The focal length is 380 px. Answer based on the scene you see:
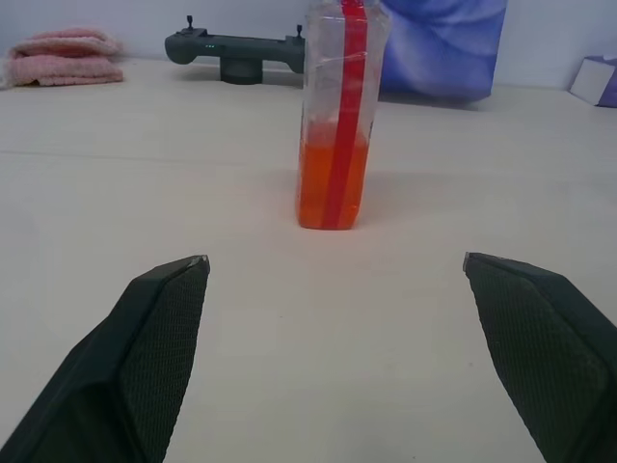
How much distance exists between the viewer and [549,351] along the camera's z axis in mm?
69

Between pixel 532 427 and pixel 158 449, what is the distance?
0.071m

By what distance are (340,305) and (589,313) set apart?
0.146 meters

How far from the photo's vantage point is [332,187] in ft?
0.809

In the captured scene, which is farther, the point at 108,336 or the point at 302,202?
the point at 302,202

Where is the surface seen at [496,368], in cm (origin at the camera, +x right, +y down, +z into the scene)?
(4.3, 3.1, 8.7)

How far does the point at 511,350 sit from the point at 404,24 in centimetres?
50.2

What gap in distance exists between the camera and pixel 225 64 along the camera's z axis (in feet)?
1.775

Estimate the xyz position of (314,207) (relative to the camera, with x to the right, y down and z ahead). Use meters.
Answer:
(0.004, -0.017, 0.255)

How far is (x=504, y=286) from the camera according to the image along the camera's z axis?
3.29 inches

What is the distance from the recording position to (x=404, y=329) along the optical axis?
0.635ft

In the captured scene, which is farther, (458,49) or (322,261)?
(458,49)

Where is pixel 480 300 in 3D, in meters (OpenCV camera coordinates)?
(0.043, 0.017, 0.095)

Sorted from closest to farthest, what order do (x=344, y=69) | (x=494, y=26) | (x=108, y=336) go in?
(x=108, y=336) → (x=344, y=69) → (x=494, y=26)

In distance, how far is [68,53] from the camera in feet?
1.742

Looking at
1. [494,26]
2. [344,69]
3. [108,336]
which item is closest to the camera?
[108,336]

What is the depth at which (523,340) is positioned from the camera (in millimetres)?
77

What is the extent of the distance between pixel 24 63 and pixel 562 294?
1.982 ft

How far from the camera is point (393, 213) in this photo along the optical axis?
29.0 centimetres

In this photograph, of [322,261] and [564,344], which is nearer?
[564,344]

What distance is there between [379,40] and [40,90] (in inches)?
17.96

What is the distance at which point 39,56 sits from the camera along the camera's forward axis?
1.648 ft

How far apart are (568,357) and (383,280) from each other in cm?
16.3
